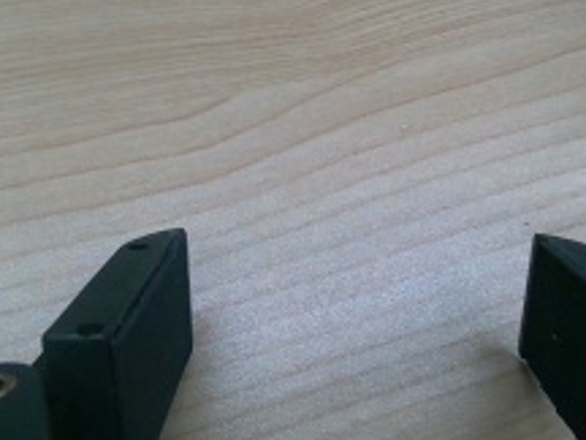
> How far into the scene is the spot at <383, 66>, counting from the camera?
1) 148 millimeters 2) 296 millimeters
1)
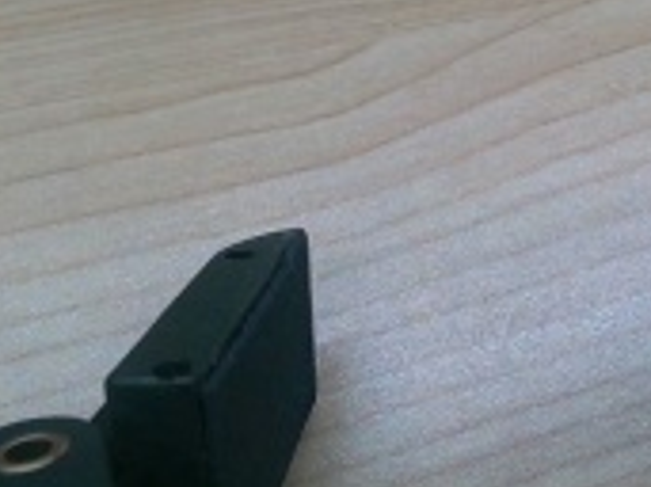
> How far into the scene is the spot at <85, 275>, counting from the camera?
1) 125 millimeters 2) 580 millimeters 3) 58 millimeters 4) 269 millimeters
1)
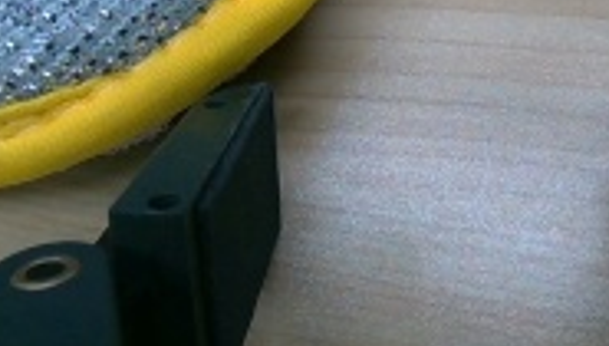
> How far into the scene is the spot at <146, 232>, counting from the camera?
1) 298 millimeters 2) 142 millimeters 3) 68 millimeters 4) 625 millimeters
3)
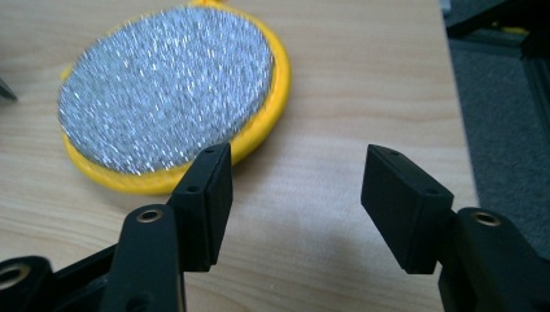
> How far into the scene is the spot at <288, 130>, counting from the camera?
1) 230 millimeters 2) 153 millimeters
2)
